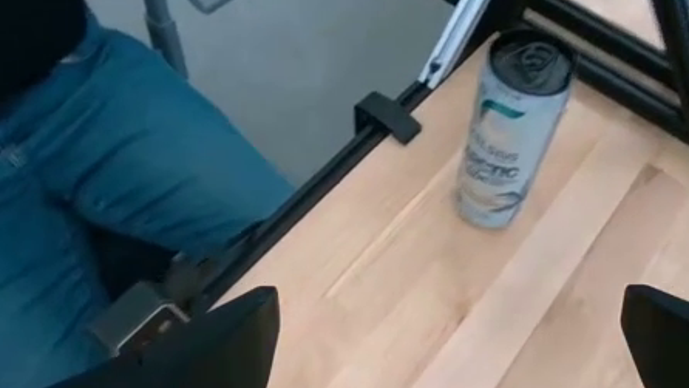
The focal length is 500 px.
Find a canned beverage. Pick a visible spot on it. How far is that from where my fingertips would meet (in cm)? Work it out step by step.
Where the fingertips would meet: pixel (458, 303), depth ≈ 10.9 cm
Canned beverage: pixel (526, 78), depth ≈ 28.2 cm
Ahead = object depth − fingertip depth = 28.2 − 10.9 = 17.3 cm
Right of the fingertips ≈ 5.5 cm
Down from the fingertips ≈ -9.8 cm
Straight-line distance = √(ahead² + right² + down²) = √(17.3² + 5.5² + (-9.8)²) = 20.6 cm
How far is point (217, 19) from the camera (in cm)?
164.1
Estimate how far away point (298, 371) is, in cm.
34.7
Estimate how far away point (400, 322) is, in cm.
36.9
